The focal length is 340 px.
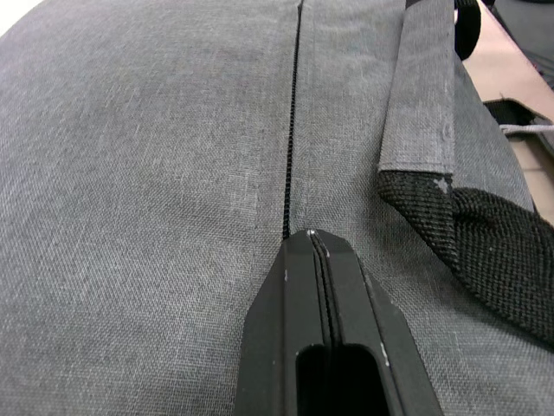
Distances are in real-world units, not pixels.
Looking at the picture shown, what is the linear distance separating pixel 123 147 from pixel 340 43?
0.332ft

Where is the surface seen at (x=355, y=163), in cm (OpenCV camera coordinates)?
(2.5, -1.4, 11.1)

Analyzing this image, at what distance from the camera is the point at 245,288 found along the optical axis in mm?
90

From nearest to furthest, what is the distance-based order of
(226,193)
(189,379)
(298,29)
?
(189,379), (226,193), (298,29)

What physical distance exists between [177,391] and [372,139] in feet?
0.307

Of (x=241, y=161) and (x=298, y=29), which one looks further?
(x=298, y=29)

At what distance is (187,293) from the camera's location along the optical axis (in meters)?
0.087

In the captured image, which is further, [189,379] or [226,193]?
[226,193]

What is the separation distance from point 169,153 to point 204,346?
6.1 centimetres

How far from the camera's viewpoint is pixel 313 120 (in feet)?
0.393

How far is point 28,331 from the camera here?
0.080m

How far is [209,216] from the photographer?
100 mm

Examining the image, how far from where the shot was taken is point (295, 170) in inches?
4.30

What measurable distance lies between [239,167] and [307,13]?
10.2 centimetres

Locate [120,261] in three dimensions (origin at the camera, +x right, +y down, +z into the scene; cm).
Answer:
(-4.2, 1.5, 9.1)

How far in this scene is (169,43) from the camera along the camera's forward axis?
14.7 centimetres

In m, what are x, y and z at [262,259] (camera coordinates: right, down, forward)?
(-0.004, 0.015, 0.094)

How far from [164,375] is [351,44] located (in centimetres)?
14.3

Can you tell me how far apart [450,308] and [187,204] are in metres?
0.077

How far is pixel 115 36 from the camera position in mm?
154

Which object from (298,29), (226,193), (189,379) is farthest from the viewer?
(298,29)

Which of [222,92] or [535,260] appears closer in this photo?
[535,260]

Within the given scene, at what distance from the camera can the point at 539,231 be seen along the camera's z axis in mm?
88
